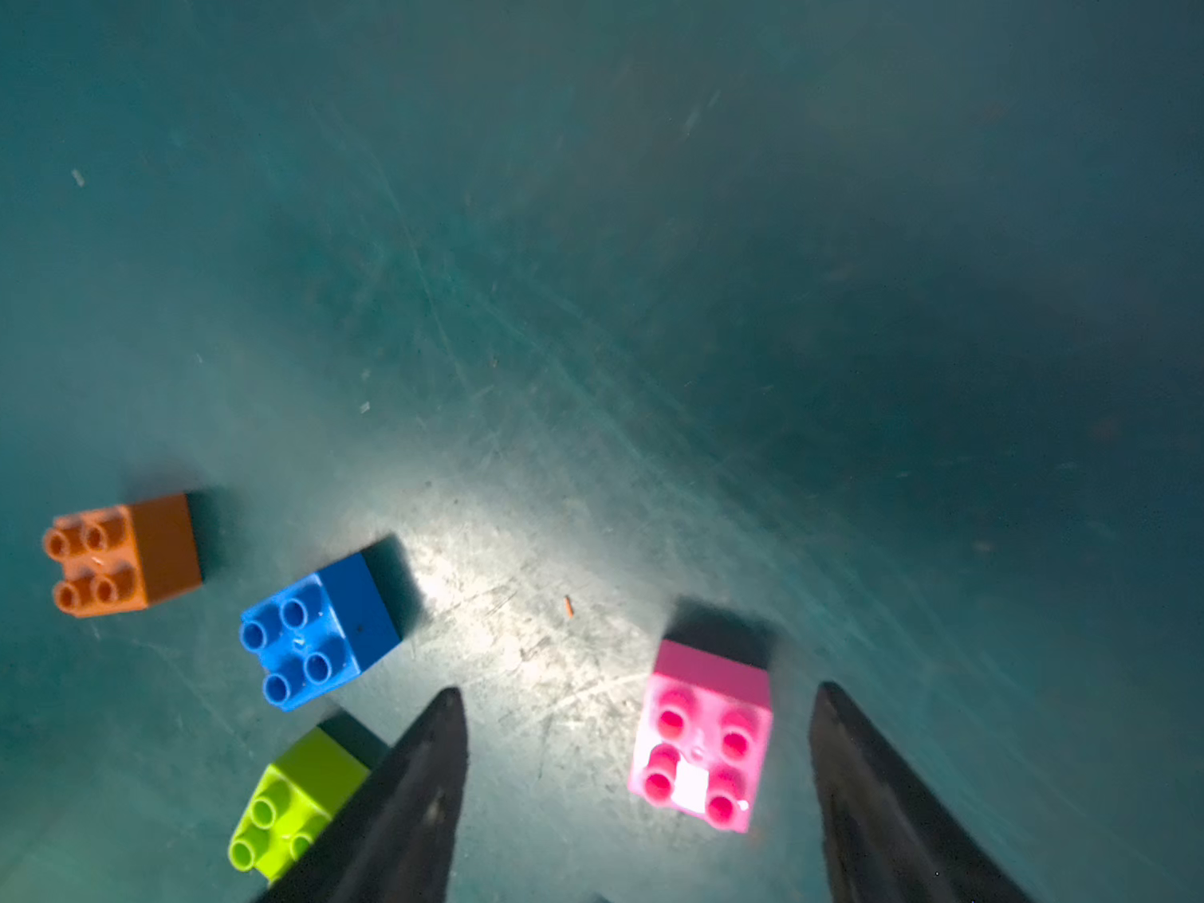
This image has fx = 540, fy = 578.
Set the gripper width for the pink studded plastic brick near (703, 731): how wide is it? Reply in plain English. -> It's about 3.1 centimeters across.
